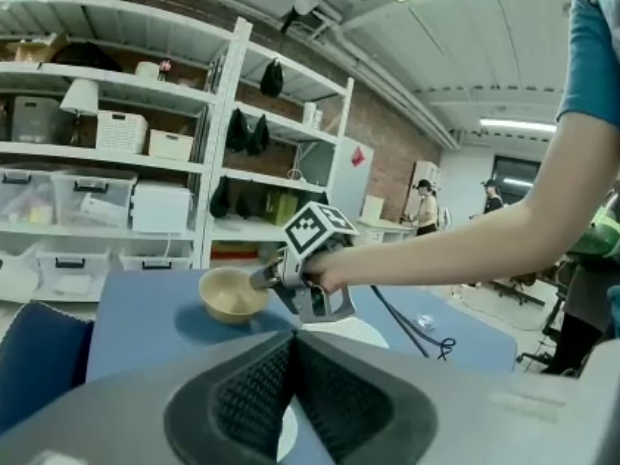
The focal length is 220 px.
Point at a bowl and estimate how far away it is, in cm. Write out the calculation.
Pixel: (227, 295)
Endpoints: (209, 272), (251, 315)
Size in pixels = √((251 − 209)² + (315 − 272)²) = 60 px
Actual size ≈ 11.0 cm
Distance = focal length × actual size ÷ size in pixels = 220 × 11.0 ÷ 60 = 40.3 cm
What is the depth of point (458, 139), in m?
3.816
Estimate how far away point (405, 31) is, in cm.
173.1
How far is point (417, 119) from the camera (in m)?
3.136
